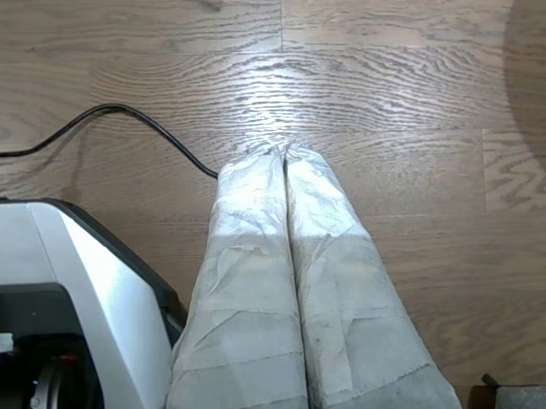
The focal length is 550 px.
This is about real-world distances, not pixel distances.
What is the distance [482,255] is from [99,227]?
566 millimetres

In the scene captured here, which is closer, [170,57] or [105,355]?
[105,355]

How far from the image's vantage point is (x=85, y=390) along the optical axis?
62.6 cm

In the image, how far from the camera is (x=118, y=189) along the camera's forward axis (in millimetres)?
819

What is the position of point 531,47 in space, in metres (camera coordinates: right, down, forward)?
(0.393, -0.241, 0.850)

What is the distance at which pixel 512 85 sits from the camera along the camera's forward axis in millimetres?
847

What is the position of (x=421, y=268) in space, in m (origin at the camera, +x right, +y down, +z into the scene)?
(0.221, 0.097, 0.833)

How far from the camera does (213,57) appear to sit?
2.726ft

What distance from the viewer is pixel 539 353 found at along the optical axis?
2.752 ft

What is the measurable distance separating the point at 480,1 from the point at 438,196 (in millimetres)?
310

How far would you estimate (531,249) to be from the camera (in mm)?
842

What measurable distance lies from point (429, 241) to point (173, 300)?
417 millimetres

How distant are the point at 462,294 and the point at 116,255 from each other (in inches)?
20.81

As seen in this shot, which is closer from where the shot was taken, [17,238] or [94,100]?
[17,238]

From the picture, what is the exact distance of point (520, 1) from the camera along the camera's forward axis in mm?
852

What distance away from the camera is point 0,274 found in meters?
0.561

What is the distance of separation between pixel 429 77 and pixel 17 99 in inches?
25.30

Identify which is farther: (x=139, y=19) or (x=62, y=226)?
(x=139, y=19)

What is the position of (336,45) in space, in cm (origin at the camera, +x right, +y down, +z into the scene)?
(9.5, -24.6, 83.9)

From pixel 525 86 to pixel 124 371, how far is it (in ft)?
2.327

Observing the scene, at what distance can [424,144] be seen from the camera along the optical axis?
83.9 cm
